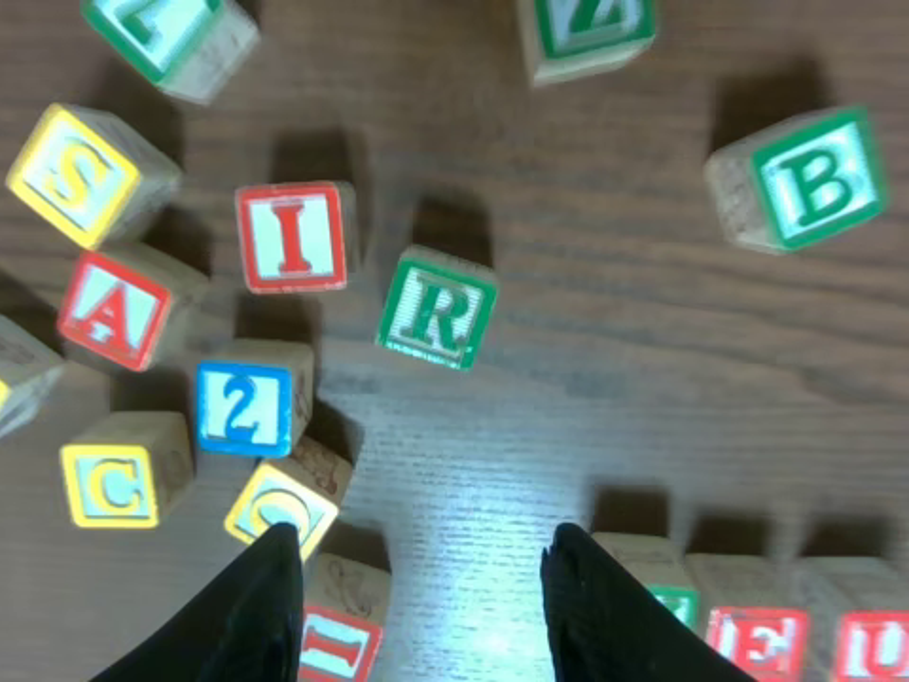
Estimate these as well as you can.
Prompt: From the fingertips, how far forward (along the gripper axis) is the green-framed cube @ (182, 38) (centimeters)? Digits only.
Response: 11.3

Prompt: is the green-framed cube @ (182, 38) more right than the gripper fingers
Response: Nope

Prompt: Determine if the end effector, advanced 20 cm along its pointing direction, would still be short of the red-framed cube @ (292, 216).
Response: Nope

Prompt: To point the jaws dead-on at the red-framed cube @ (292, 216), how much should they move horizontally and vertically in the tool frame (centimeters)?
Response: left: 3.5 and up: 2.7

